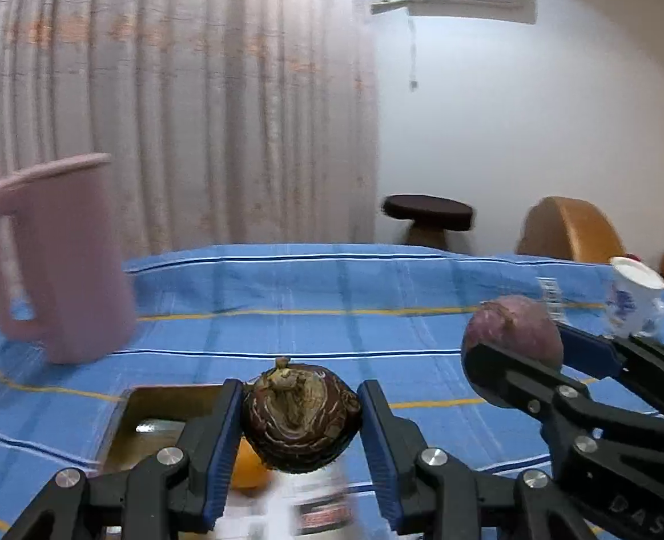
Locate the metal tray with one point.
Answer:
(158, 402)

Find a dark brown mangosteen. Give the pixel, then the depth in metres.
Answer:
(302,422), 0.100 metres

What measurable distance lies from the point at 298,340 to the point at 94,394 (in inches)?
8.70

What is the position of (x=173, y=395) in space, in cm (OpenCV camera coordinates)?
(-11.6, 9.2, 22.8)

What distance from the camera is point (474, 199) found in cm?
250.8

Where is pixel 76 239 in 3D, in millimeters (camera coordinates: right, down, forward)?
(-251, -36, 280)

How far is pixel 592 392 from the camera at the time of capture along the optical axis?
284mm

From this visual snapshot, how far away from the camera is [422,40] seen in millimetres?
2204

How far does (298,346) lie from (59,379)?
26.3 cm

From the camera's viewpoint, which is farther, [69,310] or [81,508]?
[69,310]

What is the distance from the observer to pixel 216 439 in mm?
81

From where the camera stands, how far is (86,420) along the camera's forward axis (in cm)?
22.6

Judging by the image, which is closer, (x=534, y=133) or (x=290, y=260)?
(x=290, y=260)

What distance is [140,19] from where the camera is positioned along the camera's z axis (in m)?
0.80

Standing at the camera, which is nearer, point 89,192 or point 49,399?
point 49,399

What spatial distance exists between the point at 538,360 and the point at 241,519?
0.19 meters

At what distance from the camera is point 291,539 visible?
0.16 meters

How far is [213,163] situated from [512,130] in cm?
211.1

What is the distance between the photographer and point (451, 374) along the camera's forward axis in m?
0.32

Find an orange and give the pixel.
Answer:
[249, 467]
